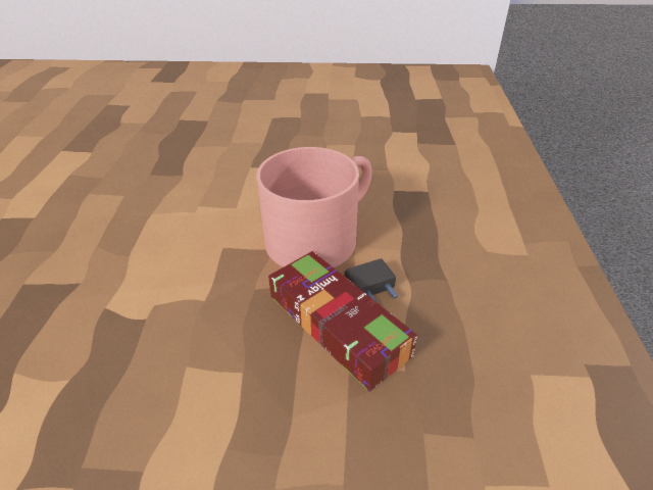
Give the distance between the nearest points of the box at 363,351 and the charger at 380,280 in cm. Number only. 0.7
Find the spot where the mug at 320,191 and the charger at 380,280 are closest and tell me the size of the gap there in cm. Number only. 2.0
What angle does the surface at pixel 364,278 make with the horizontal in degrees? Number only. 0
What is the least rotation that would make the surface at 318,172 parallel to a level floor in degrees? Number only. 90
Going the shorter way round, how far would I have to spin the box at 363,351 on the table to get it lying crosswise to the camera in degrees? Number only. 50
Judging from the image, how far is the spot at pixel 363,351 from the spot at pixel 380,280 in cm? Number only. 8.4
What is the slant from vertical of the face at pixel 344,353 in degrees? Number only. 1
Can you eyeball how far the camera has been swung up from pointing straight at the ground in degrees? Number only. 49
